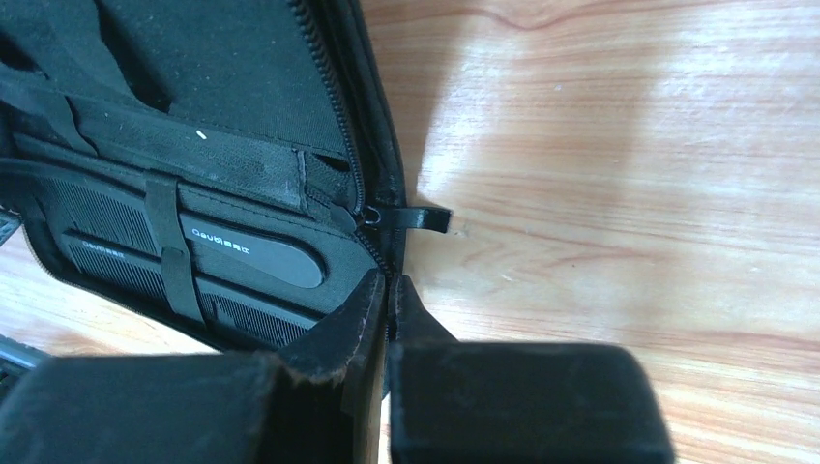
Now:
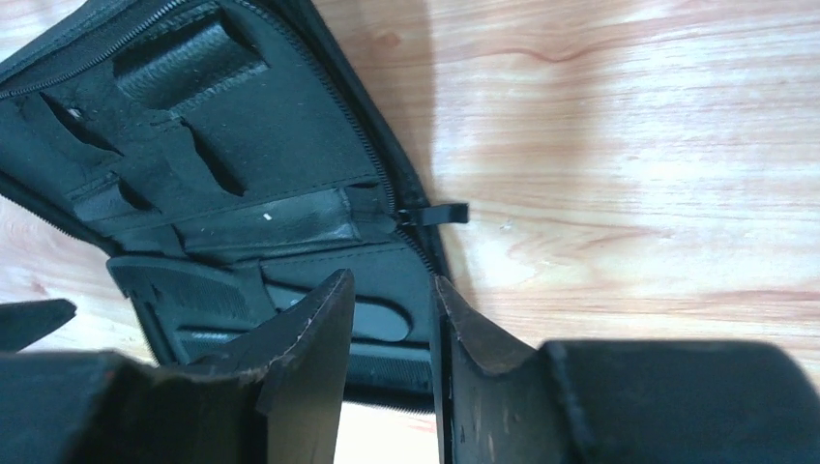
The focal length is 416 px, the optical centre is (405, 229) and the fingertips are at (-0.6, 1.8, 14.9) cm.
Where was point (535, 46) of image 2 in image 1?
[501, 7]
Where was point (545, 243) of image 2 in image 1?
[507, 255]
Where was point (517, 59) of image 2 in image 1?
[482, 24]
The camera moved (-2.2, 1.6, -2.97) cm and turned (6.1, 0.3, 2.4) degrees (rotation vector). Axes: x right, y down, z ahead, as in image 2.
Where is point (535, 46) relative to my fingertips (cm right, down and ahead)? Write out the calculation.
Same point in image 1: (501, 7)
Lens distortion: small
With the camera's turn undone = (501, 7) rotated by (-6.1, -0.3, -2.4) degrees = (486, 58)
Shift in x = 486 - 535 = -49 px
Pixels from centre = 486 - 405 = 81 px
Depth = (focal length * move right - pixels from centre * move ahead) / shift = (416 * (-2.2) - 81 * (-2.97)) / (-49) = (-915.2 - (-240.57)) / (-49) = -674.63 / (-49) = 13.8 cm
Right of the camera = (x - centre x) * depth / focal length = (535 - 405) * 13.8 / 416 = 4.3 cm
Down from the camera = (y - centre y) * depth / focal length = (46 - 229) * 13.8 / 416 = -6.1 cm
From the fingertips = (right, down, depth) - fingertips = (4.3, -6.1, 13.8) - (-0.6, 1.8, 14.9) = (4.9, -7.9, -1.1) cm
Between the fingers? no
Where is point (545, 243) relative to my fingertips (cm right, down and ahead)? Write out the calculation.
Same point in image 1: (507, 255)
Lens distortion: small
With the camera's turn undone = (507, 255) rotated by (-6.1, -0.3, -2.4) degrees = (508, 296)
Shift in y = 296 - 243 = 53 px
Pixels from centre = 296 - 229 = 67 px
Depth = (focal length * move down - pixels from centre * move ahead) / shift = (416 * 1.6 - 67 * (-2.97)) / 53 = (665.6 - (-198.99)) / 53 = 864.59 / 53 = 16.3 cm
Right of the camera = (x - centre x) * depth / focal length = (545 - 405) * 16.3 / 416 = 5.5 cm
Down from the camera = (y - centre y) * depth / focal length = (243 - 229) * 16.3 / 416 = 0.5 cm
From the fingertips = (right, down, depth) - fingertips = (5.5, 0.5, 16.3) - (-0.6, 1.8, 14.9) = (6.1, -1.3, 1.4) cm
Between the fingers? no
